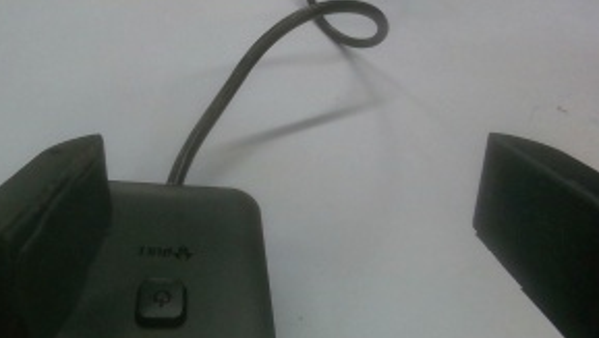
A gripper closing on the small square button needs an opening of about 12 mm.
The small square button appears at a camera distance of 118 mm.
